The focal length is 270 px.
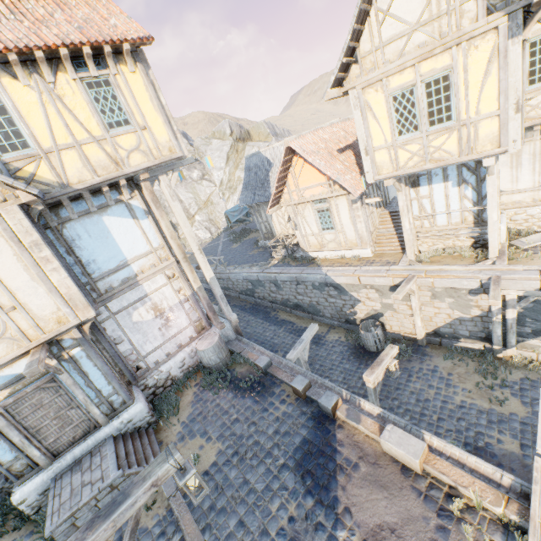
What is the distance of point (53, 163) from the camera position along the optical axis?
6.74 metres

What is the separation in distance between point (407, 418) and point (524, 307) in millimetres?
5311

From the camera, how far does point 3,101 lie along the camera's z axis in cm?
610

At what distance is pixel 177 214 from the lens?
917cm

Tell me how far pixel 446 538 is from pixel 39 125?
37.9ft

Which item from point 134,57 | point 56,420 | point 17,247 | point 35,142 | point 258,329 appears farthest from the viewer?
point 258,329

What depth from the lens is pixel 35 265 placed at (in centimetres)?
626

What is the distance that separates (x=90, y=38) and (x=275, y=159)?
498 inches

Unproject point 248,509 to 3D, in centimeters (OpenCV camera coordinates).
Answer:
(-46, 487, 552)

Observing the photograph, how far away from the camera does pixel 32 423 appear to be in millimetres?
6781

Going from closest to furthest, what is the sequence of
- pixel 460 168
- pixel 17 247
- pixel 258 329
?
pixel 17 247, pixel 460 168, pixel 258 329

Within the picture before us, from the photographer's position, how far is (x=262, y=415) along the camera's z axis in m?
7.39

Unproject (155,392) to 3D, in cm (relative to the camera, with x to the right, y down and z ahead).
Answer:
(-394, 417, 923)

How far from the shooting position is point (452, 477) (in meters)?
4.73

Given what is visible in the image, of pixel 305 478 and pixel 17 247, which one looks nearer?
pixel 305 478

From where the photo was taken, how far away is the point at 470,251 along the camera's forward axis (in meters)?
10.7

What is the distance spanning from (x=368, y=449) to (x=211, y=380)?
17.3 ft

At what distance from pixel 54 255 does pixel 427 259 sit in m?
12.5

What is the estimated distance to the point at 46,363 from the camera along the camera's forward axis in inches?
247

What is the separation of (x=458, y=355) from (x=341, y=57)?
36.9ft

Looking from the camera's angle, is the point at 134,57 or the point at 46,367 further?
the point at 134,57

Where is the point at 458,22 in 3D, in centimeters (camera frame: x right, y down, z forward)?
(455, -600, 654)

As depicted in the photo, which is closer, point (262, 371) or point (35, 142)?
point (35, 142)
